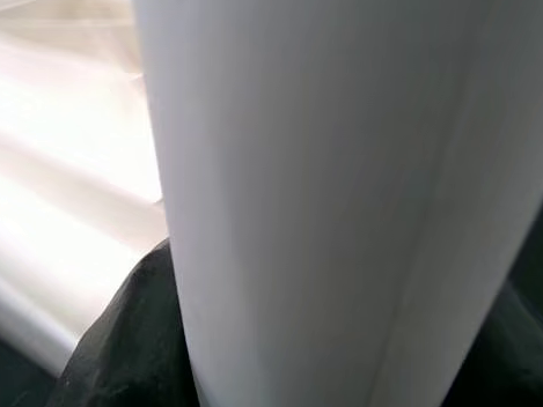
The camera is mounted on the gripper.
Query: What's the depth to the spot at (211, 27)? No need to be exact. Tell me briefly.
Result: Depth: 50mm.
Query: Estimate, in the real 3D scene, the distance from the spot at (395, 217) to the spot at (432, 231). No need to be exact. Tell me briefly.
Result: Best guess: 5mm.
Query: Between the spot at (211, 27) and the spot at (449, 24), what's the distance? No need to be exact. Tell me briefly.
Result: 25mm or so.
Query: Let me know the depth of the spot at (250, 147). No need to be exact. Tell me briefly.
Result: Around 55mm.
